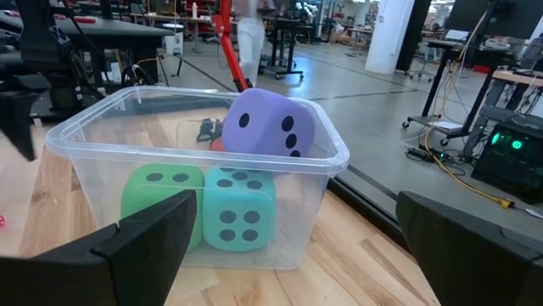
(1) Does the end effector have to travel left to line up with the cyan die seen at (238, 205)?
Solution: yes
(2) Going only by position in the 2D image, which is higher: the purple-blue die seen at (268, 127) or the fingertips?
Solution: the purple-blue die seen at (268, 127)
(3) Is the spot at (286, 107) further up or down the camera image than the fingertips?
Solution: up
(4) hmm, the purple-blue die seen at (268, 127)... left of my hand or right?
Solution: left
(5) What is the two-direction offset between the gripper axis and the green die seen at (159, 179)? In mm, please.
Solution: left by 106 millimetres, down by 46 millimetres
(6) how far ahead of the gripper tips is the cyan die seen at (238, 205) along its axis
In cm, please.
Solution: 12.3 centimetres
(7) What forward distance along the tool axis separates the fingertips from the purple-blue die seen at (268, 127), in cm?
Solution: 17.8 centimetres
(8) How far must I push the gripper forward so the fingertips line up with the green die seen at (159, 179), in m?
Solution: 0.114 metres
